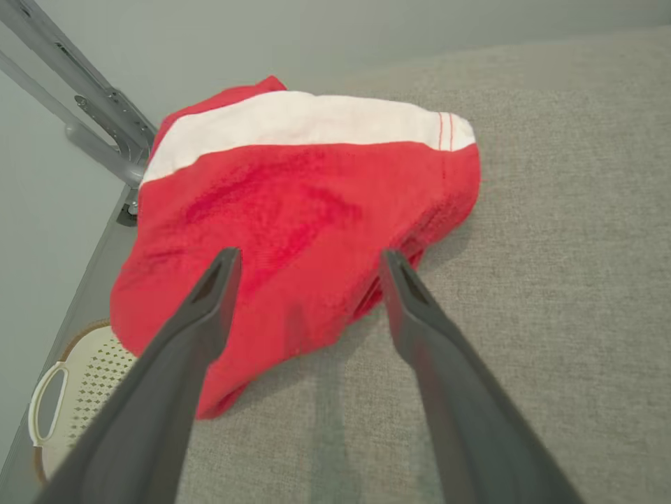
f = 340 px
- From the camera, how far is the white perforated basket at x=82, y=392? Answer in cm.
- 51.9 centimetres
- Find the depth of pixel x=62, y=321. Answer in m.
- 0.593 metres
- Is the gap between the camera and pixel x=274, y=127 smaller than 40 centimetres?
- yes
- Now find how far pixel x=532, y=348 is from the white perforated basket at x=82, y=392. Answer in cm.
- 64.3 centimetres
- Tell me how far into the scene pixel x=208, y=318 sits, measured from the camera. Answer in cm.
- 7.7 centimetres
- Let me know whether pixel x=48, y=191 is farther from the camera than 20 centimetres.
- yes
